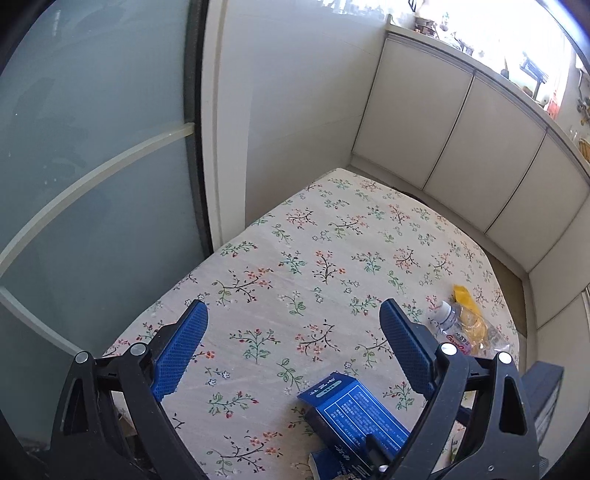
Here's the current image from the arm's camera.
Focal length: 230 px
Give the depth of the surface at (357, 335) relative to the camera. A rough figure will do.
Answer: ~274 millimetres
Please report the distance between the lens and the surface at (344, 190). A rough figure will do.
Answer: ~486 millimetres
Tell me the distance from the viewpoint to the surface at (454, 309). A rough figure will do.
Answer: ~295 millimetres
